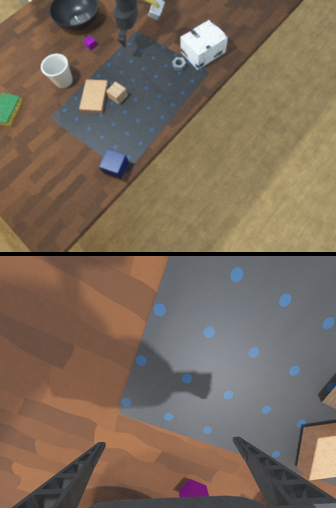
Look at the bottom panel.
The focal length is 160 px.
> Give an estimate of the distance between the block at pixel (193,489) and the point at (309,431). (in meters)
Close to 0.164 m.
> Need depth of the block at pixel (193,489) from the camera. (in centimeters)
About 21.6 cm from the camera.
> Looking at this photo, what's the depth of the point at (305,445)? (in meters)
The point at (305,445) sits about 0.202 m away.
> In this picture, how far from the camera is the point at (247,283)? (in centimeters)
Around 14.3 cm.
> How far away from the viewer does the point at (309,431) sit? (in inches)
7.5 in.
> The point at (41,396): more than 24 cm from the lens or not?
No
